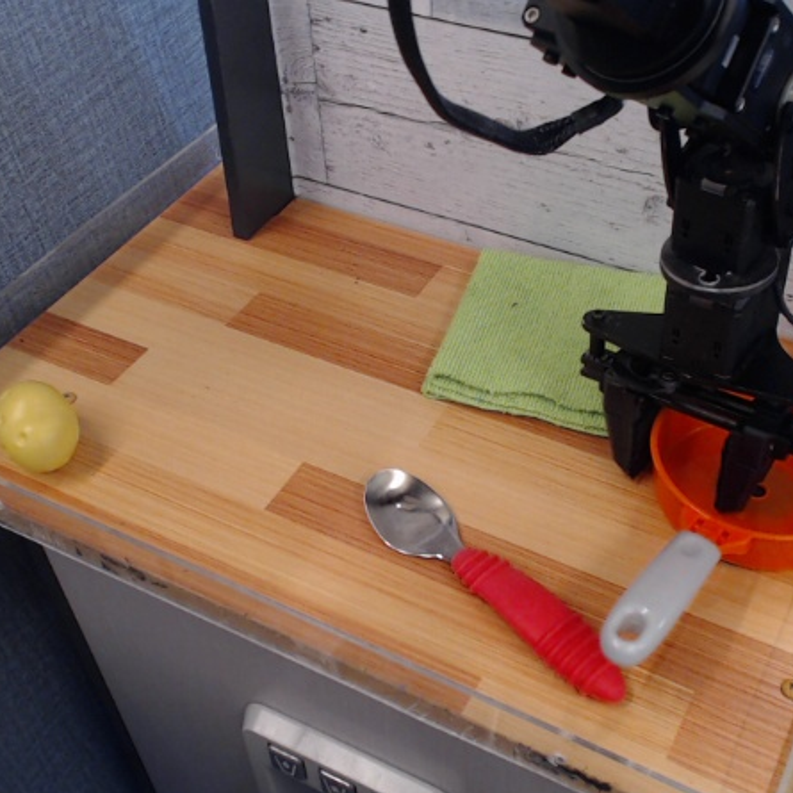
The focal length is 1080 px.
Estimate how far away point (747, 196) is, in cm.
34.3
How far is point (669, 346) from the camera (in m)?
0.401
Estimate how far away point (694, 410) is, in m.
0.421
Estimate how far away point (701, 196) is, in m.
0.355
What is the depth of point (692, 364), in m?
0.399
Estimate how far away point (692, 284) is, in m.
0.366
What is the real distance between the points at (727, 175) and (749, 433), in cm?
9.9
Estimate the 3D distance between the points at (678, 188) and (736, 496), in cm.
12.9
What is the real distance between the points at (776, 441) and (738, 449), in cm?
1.4
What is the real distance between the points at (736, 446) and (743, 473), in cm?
1.3
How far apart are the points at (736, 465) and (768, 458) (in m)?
0.013
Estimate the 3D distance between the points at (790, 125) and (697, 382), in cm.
10.8
